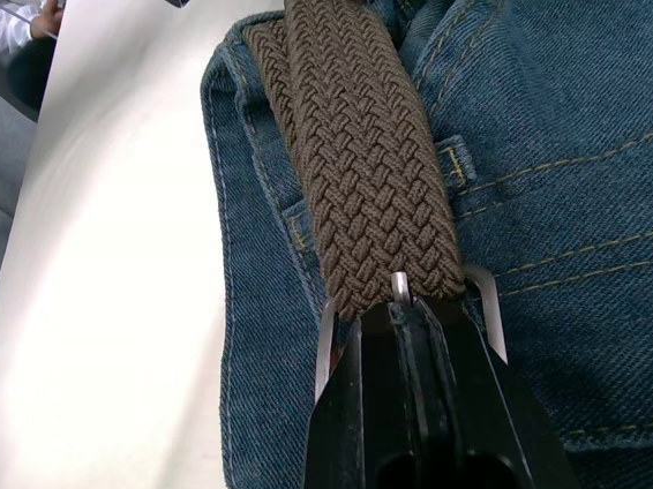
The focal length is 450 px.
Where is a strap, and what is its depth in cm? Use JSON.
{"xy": [345, 100], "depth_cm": 10.7}
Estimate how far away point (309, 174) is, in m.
0.10
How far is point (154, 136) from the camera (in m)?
0.27
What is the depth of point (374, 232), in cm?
9.3
